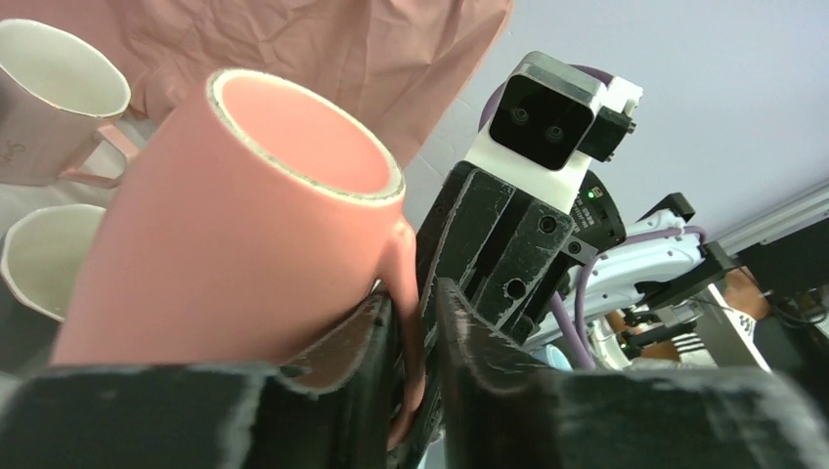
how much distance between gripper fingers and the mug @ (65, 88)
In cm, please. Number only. 35.3
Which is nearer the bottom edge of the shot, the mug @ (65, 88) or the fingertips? the fingertips
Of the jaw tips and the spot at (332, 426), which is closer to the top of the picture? the jaw tips
